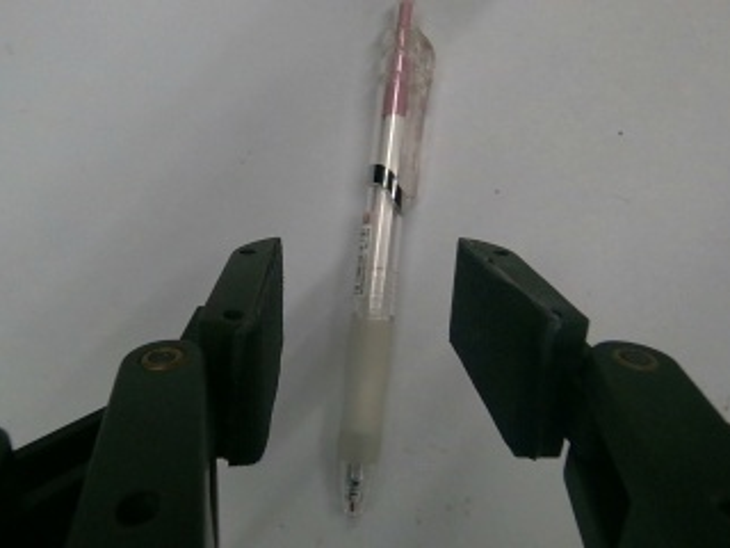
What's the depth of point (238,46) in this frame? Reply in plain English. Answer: Looking through the camera, point (238,46) is about 0.149 meters away.
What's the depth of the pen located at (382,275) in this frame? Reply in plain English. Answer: Looking through the camera, the pen located at (382,275) is about 0.145 meters away.
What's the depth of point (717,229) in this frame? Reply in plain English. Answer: Looking through the camera, point (717,229) is about 0.158 meters away.
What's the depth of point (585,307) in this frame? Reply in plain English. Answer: Looking through the camera, point (585,307) is about 0.151 meters away.
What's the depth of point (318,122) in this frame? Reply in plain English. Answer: Looking through the camera, point (318,122) is about 0.149 meters away.
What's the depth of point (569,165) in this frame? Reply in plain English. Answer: Looking through the camera, point (569,165) is about 0.155 meters away.
